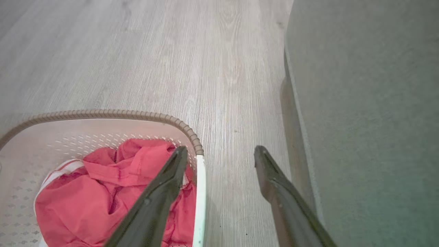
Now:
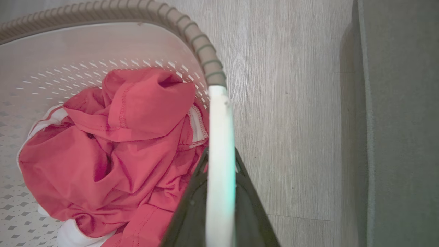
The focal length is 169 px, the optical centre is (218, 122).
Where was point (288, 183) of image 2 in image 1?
[242, 229]
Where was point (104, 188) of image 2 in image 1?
moved
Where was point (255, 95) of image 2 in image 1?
[206, 133]
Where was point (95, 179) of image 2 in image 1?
moved
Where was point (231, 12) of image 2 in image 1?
[185, 62]
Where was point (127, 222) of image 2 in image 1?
out of view
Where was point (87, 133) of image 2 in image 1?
moved
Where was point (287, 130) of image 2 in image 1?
[238, 168]
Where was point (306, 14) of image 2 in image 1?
[249, 67]
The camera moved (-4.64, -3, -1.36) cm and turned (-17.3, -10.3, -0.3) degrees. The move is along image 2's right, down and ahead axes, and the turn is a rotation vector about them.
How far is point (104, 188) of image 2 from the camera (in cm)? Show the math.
Same point in image 1: it moved, so can't triangulate
Depth by eye ≈ 16.6 cm
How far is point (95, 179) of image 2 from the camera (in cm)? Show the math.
Same point in image 1: it moved, so can't triangulate
Depth by eye ≈ 16.6 cm
